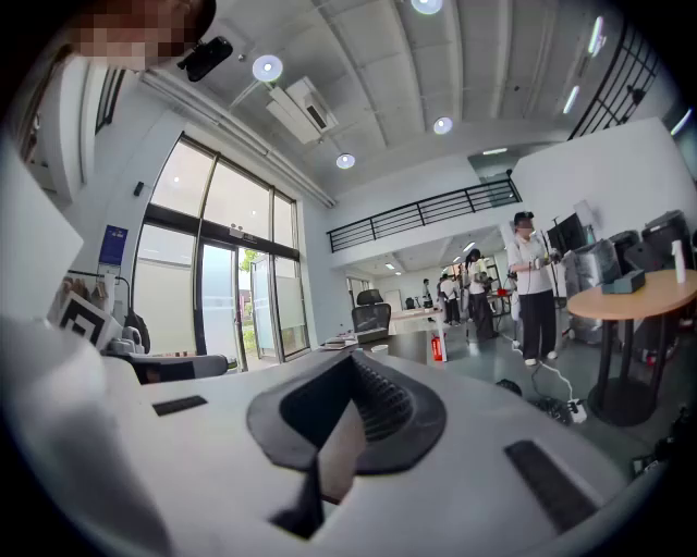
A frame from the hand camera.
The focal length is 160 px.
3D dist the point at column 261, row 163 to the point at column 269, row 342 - 4.18 m.
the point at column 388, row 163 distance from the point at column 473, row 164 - 3.29 m.
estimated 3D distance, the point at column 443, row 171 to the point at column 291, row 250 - 5.13 m.
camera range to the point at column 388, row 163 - 4.91 m.
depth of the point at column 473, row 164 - 4.59 m.
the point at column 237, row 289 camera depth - 2.67 m.
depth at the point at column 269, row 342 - 3.16 m.
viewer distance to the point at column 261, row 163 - 3.28 m.
